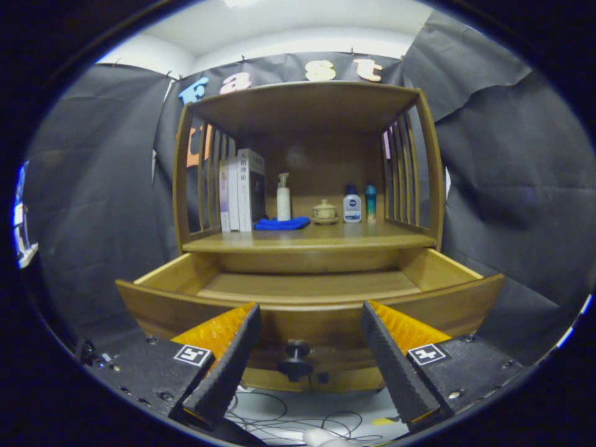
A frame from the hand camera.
From where the camera stands, is the point at (176, 127) or the drawer at (308, 292) closer?
Answer: drawer at (308, 292)
From where the camera stands, is the point at (213, 141) or the small white bottle at (352, 207) closer?
Answer: point at (213, 141)
From where the camera stands, is the point at (145, 237) or the point at (407, 229) closer?
Answer: point at (407, 229)
From where the camera stands, is the point at (154, 202) or the point at (406, 204) closer?
Answer: point at (406, 204)
